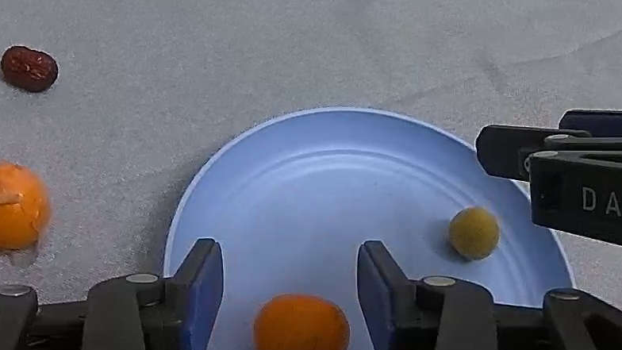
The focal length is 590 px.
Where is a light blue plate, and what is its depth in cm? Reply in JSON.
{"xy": [327, 168], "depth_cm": 30.3}
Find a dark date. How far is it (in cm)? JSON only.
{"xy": [28, 67], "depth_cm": 29.3}
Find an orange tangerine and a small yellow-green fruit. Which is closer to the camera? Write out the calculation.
Orange tangerine: at (301, 334), depth ≈ 21.5 cm
Small yellow-green fruit: at (473, 231), depth ≈ 28.1 cm
Compare the depths: 21.5 < 28.1
Closer: orange tangerine
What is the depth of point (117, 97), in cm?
31.3
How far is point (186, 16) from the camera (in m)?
0.368
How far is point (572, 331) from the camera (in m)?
0.079
